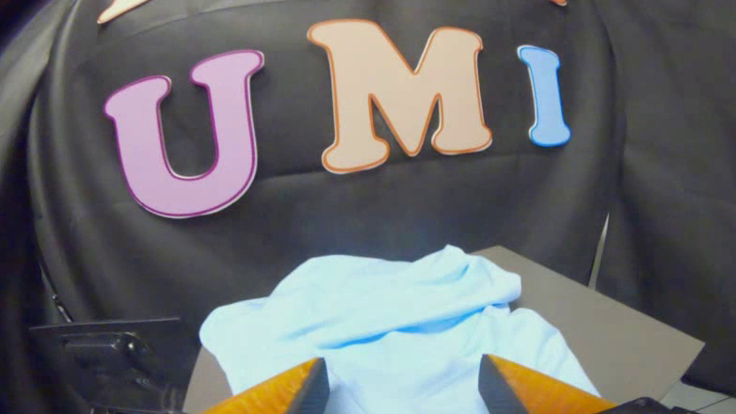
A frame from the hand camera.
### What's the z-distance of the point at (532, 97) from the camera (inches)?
22.4 in

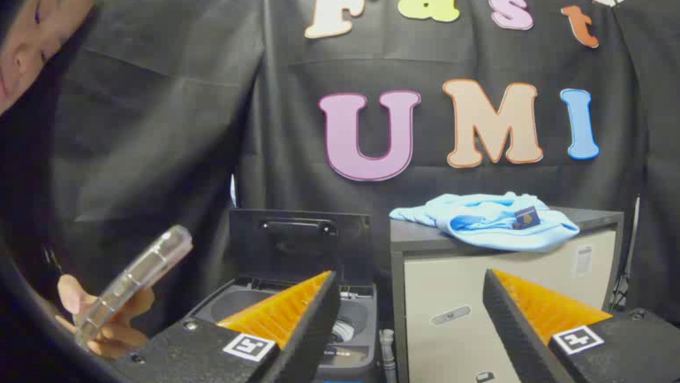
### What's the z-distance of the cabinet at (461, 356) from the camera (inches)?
13.4 in

